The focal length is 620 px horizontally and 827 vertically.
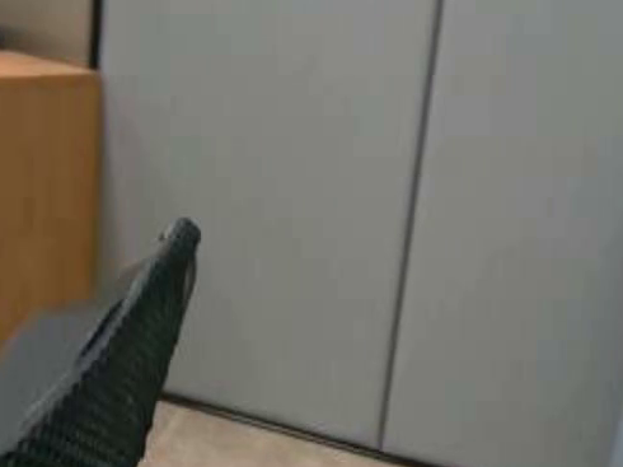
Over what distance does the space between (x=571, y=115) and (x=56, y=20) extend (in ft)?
2.776

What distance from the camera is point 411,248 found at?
39.85 inches

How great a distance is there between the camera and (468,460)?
103.7 cm

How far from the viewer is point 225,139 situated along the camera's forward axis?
107.1 cm

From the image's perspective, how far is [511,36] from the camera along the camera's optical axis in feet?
3.038

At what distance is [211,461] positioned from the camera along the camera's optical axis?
40.15 inches

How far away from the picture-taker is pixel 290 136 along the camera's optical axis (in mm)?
1041

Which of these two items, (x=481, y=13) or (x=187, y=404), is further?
(x=187, y=404)

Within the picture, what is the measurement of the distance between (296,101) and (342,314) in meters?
0.278

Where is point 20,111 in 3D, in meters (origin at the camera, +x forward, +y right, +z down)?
(0.917, -0.387, -0.123)

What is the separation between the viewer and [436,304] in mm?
1013

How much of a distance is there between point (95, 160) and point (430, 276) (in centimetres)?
58.3

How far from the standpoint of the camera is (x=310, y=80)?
40.16 inches

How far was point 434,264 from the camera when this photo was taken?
1004 mm

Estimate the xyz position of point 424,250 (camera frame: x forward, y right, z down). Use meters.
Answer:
(1.007, 0.187, 0.021)

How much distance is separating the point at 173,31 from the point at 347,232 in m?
0.375

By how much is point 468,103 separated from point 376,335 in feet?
1.079

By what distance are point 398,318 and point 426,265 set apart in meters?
0.086

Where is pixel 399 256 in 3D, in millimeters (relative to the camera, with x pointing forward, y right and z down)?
(1019, 149, 30)
